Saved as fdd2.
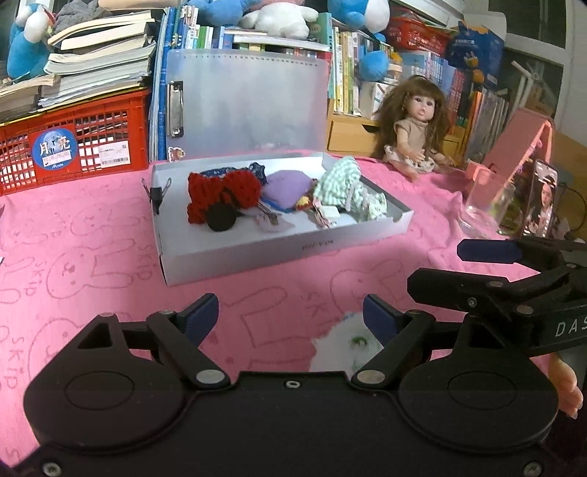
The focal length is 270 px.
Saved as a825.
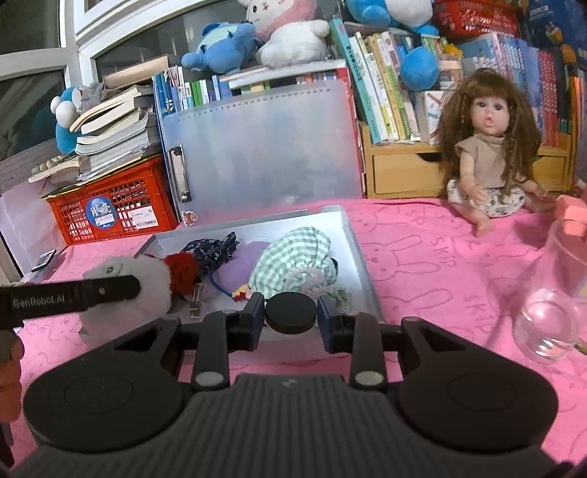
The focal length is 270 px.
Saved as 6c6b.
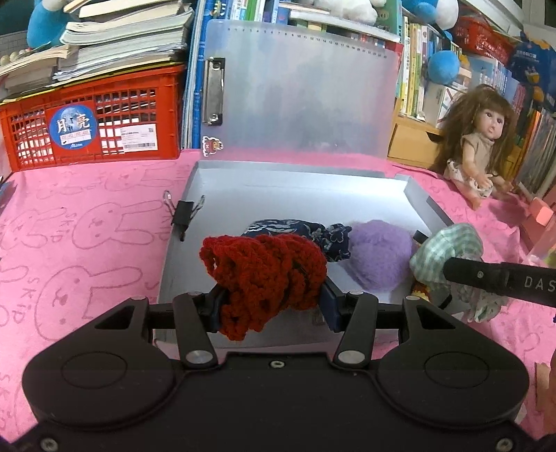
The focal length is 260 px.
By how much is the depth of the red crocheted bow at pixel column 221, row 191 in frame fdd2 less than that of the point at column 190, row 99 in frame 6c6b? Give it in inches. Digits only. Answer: 2.3
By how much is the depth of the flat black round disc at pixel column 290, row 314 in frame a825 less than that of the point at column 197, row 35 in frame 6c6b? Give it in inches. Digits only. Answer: 6.6
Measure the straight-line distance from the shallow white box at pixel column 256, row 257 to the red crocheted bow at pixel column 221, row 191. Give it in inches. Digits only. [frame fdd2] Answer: 3.6
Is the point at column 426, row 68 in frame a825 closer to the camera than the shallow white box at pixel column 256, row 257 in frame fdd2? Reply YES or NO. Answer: NO
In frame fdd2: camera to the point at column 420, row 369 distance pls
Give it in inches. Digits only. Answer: 2.3
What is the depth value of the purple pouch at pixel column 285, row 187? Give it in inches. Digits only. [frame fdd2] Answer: 14.0
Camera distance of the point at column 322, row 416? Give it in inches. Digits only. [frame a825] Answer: 1.7
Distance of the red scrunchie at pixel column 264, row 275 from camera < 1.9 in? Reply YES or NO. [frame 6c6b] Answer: NO
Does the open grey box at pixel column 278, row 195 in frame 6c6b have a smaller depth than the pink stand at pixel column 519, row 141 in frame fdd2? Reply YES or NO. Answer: YES
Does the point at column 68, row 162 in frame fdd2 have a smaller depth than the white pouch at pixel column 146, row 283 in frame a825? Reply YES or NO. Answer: NO
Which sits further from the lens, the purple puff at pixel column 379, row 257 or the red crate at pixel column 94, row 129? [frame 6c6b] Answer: red crate
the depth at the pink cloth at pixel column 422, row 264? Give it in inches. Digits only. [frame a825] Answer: 11.2
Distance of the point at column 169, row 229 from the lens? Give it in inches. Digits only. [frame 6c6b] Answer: 9.6
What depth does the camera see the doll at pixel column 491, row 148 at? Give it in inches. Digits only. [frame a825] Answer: 12.5
